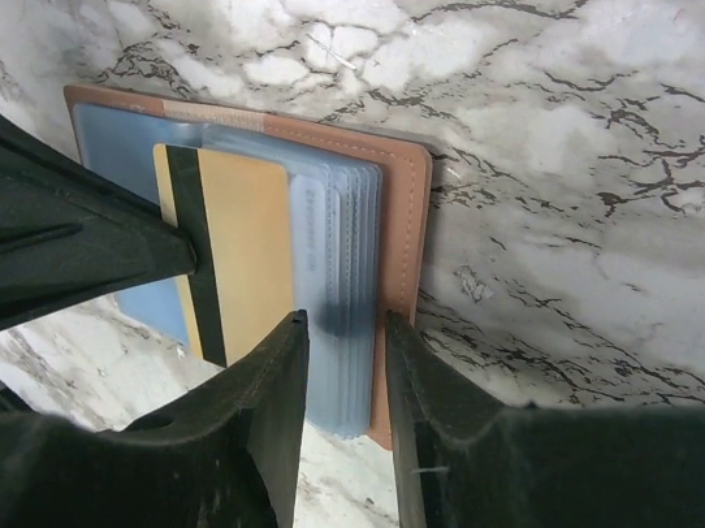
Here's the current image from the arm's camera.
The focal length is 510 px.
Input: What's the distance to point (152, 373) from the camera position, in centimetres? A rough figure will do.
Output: 27
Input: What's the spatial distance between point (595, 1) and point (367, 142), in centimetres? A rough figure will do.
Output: 6
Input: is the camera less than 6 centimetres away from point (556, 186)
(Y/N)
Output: N
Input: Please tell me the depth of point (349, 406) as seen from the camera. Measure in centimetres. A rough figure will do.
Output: 17
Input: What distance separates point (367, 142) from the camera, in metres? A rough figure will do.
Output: 0.14
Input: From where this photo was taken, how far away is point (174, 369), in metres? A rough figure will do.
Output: 0.26
